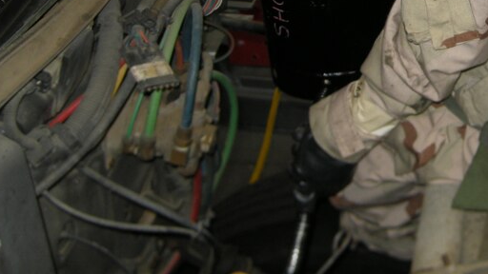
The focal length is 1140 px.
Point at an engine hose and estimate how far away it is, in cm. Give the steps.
Location: (96, 77)
Endpoints: (72, 148), (118, 0)
Size in the image = sqrt((118 - 72)**2 + (148 - 0)**2) = 155 px
Real size ~ 18.9 cm
Distance = focal length * real size / size in the image = 1140 * 18.9 / 155 = 139.0 cm
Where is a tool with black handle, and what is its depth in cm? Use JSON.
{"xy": [307, 192], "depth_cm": 168.0}
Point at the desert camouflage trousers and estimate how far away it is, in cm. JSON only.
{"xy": [454, 151], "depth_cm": 160.3}
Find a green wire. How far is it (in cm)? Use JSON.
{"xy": [166, 55], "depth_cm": 150.1}
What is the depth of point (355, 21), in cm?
192.0
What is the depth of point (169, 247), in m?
1.757
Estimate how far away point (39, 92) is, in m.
1.326
